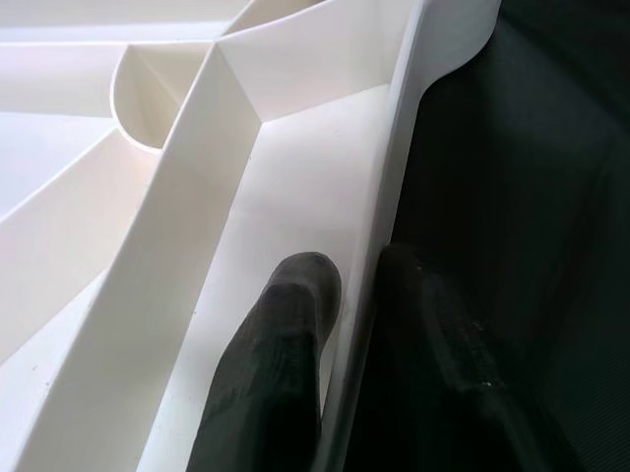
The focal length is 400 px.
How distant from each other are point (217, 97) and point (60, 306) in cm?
9.7

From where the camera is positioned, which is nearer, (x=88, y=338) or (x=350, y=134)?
(x=88, y=338)

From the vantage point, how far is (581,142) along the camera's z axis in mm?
139

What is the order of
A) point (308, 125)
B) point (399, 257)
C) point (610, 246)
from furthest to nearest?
point (308, 125) → point (610, 246) → point (399, 257)

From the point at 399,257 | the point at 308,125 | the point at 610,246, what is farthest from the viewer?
the point at 308,125

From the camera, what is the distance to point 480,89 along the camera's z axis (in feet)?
0.529

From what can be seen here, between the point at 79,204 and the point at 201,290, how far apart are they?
0.058 metres

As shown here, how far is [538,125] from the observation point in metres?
0.147

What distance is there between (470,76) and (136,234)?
14.2cm

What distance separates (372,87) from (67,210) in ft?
0.405

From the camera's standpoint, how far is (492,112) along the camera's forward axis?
0.155 meters

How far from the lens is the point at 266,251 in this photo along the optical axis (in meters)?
0.141

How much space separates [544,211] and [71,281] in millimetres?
169

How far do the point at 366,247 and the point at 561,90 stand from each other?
0.121 meters

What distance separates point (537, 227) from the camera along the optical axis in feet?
0.414

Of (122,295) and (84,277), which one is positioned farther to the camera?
(84,277)

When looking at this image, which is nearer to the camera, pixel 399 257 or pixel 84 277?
pixel 399 257

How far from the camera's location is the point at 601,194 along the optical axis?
128 mm

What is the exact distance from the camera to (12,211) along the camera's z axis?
14.2 cm

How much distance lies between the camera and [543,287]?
0.381 feet

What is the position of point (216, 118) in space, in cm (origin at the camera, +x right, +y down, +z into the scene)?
(-3.8, -4.3, 14.8)

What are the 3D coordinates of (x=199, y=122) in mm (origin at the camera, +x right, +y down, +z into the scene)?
(-42, -39, 140)

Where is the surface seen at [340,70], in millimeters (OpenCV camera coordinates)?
(8, -62, 150)
